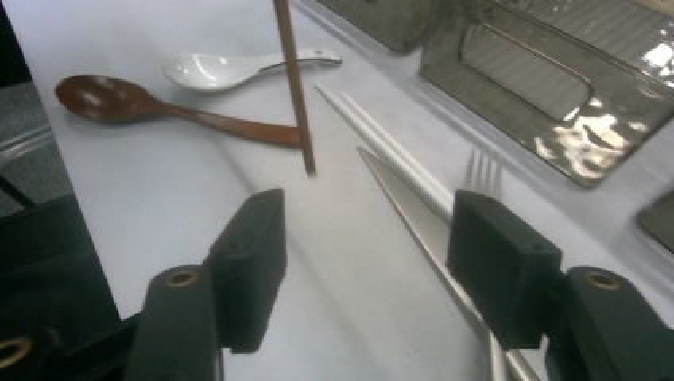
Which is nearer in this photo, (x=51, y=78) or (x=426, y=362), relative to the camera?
(x=426, y=362)

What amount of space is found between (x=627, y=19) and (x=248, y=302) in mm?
420

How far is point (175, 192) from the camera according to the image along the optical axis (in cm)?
21.4

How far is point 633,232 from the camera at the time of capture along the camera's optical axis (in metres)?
0.198

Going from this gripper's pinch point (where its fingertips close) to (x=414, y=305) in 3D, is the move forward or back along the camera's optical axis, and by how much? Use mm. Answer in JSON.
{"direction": "forward", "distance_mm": 63}

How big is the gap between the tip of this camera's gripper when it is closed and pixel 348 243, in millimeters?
86

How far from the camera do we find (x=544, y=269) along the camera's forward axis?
69mm

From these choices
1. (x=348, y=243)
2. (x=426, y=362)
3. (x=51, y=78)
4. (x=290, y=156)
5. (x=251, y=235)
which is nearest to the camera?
(x=251, y=235)

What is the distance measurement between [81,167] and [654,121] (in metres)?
0.328

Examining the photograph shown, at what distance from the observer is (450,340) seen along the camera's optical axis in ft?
0.546

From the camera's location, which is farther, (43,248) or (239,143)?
(43,248)

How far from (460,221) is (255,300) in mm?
57

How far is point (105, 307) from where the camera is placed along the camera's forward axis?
23.5cm

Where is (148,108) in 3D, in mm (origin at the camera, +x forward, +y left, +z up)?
(243, 133, 58)

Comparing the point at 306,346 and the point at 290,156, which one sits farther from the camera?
the point at 290,156

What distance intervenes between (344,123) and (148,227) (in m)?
0.142

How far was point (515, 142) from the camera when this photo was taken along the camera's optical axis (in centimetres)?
23.4

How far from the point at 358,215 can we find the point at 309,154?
5.4 cm

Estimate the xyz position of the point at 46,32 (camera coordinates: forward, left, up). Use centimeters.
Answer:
(30.6, 25.8, 14.1)

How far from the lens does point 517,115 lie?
8.70 inches

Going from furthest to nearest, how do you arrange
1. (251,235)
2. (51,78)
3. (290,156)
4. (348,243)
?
(51,78), (290,156), (348,243), (251,235)

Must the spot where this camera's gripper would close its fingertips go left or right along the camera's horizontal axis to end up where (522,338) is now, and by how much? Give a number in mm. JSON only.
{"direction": "right", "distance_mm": 30}

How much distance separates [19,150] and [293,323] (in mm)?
1367

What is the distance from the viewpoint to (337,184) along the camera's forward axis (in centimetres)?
21.7

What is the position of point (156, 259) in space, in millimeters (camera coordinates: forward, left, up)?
(189, 99, -38)

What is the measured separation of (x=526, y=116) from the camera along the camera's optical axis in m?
0.216

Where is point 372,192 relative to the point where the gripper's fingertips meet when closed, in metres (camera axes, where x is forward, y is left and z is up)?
(0.102, -0.014, 0.005)
